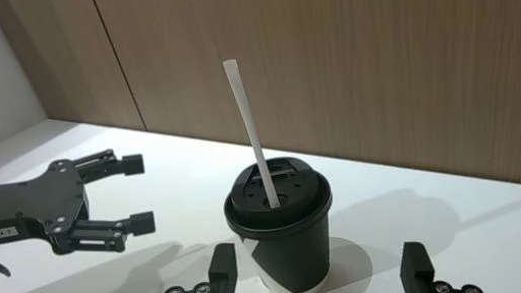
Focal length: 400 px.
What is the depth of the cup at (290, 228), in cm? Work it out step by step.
Actual size ≈ 7.8 cm
Endpoints: (231, 228), (328, 228)
Size in pixels = 328 − 231 = 97 px
Distance = focal length × actual size ÷ size in pixels = 400 × 7.8 ÷ 97 = 32.2 cm
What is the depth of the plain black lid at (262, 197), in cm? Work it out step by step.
Actual size ≈ 8.5 cm
Endpoints: (225, 209), (324, 178)
Size in pixels = √((324 − 225)² + (209 − 178)²) = 104 px
Distance = focal length × actual size ÷ size in pixels = 400 × 8.5 ÷ 104 = 32.7 cm
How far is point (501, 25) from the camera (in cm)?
36.3
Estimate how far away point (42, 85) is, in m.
0.868
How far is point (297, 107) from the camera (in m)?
0.541
